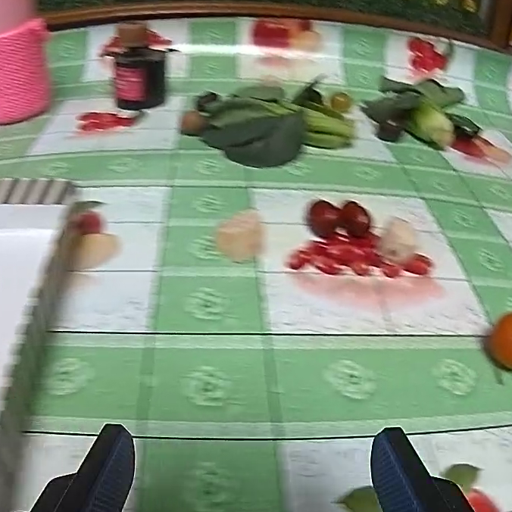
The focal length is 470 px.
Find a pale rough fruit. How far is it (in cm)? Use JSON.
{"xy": [241, 234], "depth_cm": 26.2}
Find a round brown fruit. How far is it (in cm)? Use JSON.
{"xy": [322, 213], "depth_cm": 28.5}
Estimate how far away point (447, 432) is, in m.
0.20
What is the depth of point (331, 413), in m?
0.20
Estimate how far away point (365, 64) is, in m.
0.53
